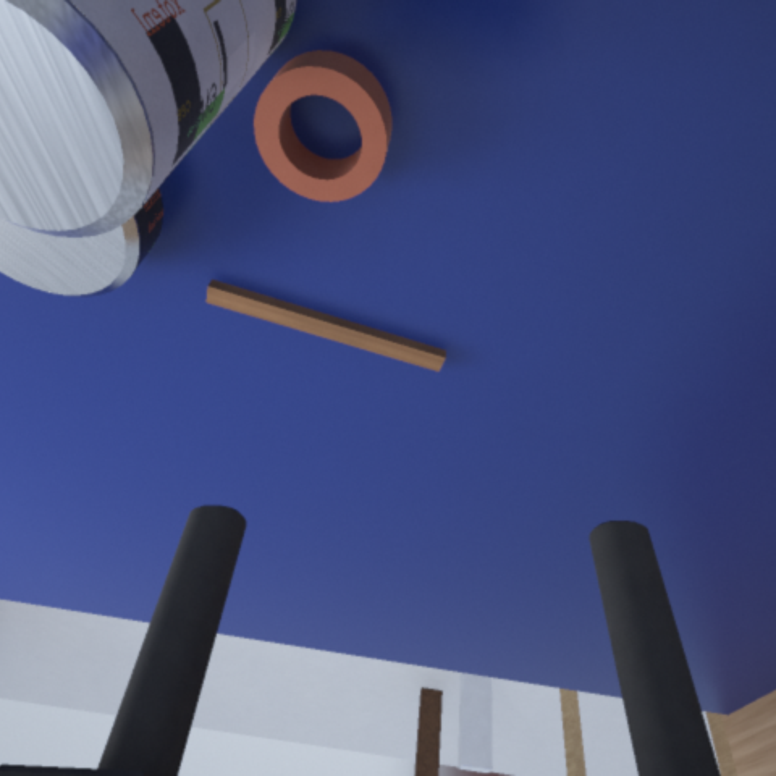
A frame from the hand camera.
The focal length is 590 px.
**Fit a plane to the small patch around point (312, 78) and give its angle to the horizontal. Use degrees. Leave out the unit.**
0

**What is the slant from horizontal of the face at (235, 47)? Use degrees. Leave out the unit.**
90

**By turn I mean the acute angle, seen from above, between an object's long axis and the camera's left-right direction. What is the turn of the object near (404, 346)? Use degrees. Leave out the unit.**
16

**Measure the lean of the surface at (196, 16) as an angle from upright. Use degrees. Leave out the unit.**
0

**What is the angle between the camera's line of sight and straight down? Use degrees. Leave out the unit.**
45

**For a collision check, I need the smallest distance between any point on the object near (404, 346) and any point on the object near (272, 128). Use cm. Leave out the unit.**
7.2

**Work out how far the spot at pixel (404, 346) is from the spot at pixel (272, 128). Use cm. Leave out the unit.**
12.6

